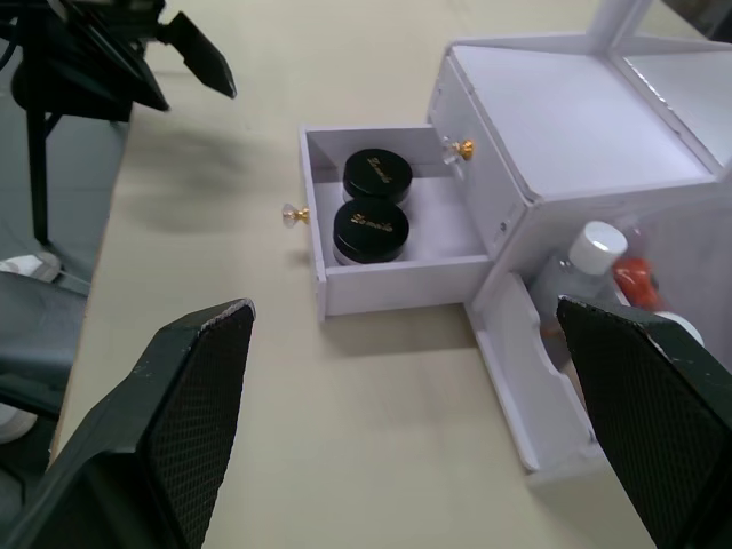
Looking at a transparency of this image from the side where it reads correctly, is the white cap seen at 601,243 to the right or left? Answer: Right
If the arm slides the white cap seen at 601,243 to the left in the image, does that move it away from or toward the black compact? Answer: Toward
